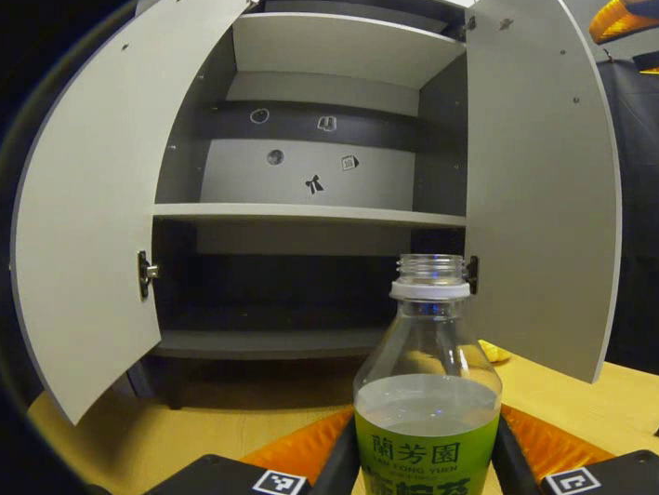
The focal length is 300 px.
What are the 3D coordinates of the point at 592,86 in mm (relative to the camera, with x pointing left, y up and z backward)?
(-246, 206, -174)

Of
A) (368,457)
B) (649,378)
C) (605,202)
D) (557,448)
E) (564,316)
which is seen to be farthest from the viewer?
(649,378)

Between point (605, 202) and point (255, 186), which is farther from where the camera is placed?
point (255, 186)

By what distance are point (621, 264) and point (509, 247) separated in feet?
3.242

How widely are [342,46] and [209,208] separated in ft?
1.666

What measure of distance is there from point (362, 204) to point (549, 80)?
50.4 cm

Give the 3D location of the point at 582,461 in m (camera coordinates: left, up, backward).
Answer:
(-0.077, -0.084, -0.047)

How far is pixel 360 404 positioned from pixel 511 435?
0.066m

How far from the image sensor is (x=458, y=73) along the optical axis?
19.02 inches

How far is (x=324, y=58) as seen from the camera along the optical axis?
23.00 inches

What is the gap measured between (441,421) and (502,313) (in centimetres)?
30.6

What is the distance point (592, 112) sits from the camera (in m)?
0.182

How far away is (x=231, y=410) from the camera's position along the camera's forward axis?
398 millimetres

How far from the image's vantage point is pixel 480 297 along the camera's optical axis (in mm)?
377

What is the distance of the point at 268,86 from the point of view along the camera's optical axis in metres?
0.639

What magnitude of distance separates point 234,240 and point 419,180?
44.3 cm

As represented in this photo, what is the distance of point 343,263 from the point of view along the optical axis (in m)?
0.673

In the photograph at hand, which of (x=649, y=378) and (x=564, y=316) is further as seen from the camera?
(x=649, y=378)

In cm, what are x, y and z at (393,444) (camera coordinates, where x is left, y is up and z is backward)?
(-1.7, -8.2, -8.6)

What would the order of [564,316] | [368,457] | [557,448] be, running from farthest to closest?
[564,316] > [368,457] > [557,448]

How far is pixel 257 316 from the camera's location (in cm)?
52.0

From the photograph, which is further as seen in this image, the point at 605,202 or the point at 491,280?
the point at 491,280

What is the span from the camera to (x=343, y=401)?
0.439 m
